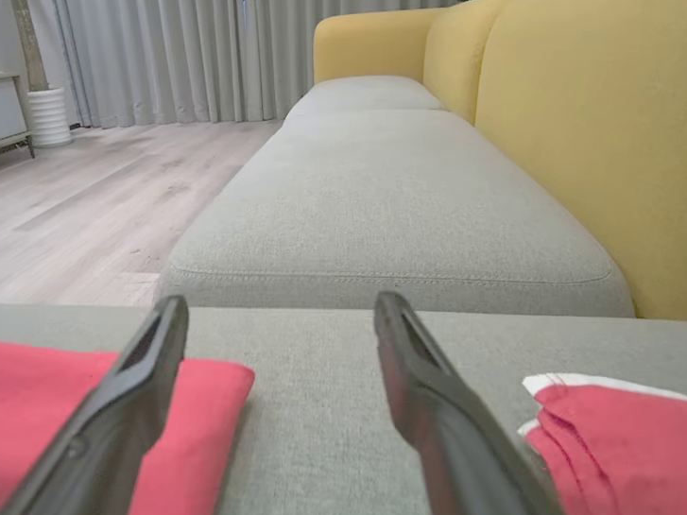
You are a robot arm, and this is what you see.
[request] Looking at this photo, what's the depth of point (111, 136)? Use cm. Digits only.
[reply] 319.7
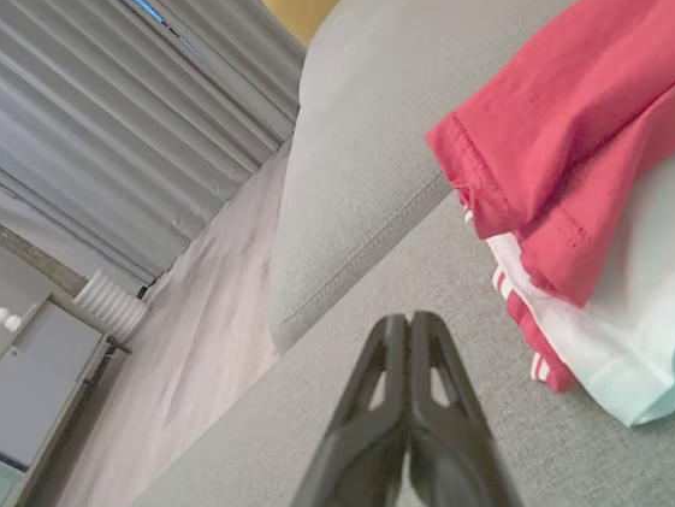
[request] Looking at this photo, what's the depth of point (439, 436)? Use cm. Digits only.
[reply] 7.4
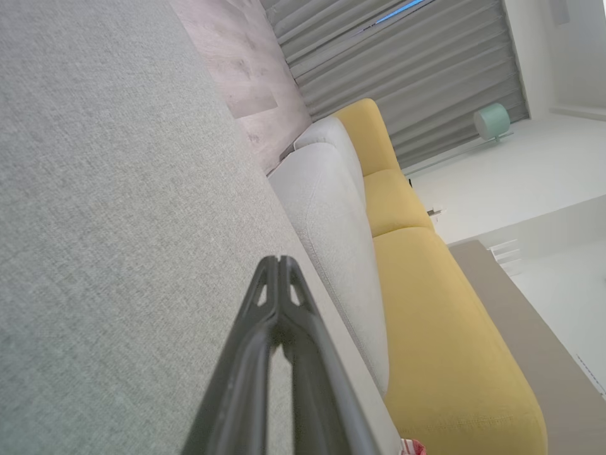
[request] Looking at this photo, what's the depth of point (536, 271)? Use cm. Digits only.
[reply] 183.2
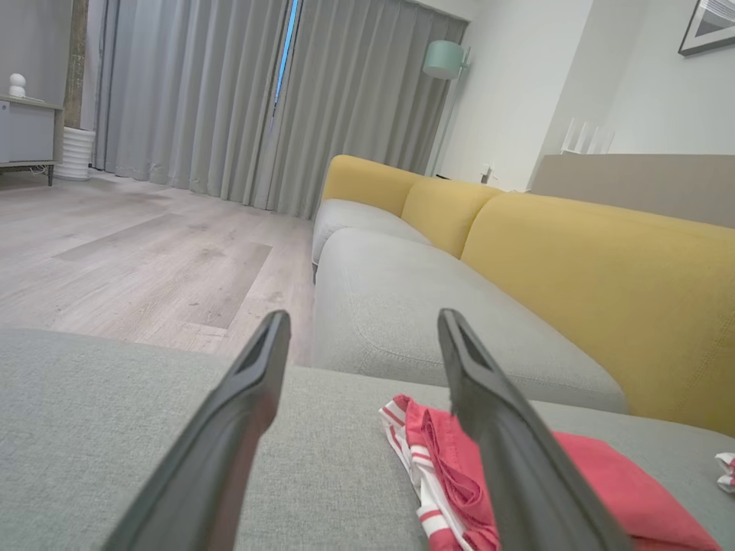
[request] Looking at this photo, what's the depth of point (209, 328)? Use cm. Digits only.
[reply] 115.1
